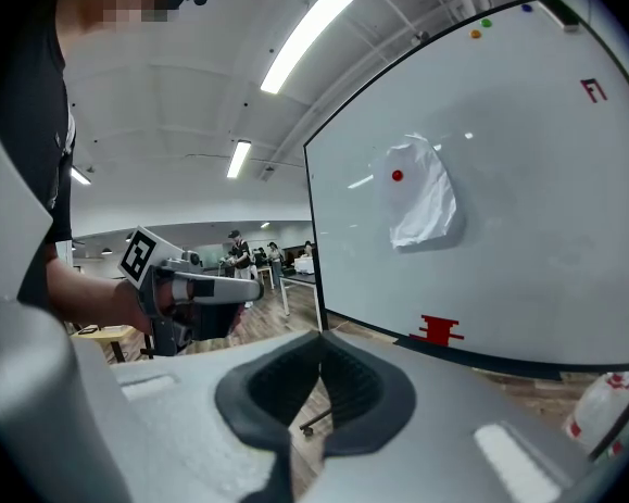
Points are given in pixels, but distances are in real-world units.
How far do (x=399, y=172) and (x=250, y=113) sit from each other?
3208 mm

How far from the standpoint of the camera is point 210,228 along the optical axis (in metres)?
4.433

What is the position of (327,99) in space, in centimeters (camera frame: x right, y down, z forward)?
(18.5, -246.7, 207.2)

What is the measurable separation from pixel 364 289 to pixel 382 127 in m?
0.560

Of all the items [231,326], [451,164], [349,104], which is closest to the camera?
[231,326]

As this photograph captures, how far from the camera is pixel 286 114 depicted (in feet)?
8.007

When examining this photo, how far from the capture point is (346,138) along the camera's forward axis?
560 millimetres

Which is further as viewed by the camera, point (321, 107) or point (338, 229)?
point (321, 107)

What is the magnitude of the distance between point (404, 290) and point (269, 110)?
3353mm

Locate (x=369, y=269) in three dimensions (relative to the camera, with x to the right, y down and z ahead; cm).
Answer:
(19.2, 6.5, 54.8)

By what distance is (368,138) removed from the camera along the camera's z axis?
1.558 feet

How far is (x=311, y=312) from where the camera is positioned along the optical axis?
2937mm

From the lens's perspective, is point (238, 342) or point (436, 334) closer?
point (436, 334)

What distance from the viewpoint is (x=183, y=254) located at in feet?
0.688

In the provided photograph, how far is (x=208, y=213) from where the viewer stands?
12.281 feet

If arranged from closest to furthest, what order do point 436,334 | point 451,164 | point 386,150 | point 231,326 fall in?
point 231,326 < point 451,164 < point 436,334 < point 386,150

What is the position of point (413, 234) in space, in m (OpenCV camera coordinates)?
(0.254, -0.044, 0.379)

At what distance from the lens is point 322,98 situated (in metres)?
2.023

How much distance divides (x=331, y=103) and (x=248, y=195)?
3.059 meters

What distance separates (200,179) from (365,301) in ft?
15.450

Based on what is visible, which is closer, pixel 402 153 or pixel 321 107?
pixel 402 153

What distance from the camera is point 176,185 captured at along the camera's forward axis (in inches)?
127.24

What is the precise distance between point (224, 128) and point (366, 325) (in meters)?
3.785
